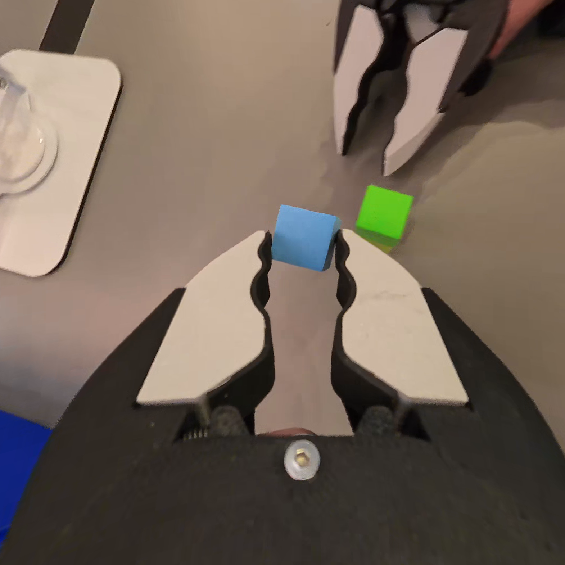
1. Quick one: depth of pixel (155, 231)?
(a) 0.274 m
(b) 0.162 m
a
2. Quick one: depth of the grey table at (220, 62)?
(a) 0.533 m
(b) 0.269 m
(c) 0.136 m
b
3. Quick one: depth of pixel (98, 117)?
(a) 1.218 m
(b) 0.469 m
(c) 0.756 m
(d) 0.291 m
d
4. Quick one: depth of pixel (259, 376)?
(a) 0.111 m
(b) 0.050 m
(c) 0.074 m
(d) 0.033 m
c
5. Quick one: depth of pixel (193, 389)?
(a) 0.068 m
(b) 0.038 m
a
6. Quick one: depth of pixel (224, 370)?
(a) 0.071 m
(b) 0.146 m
a
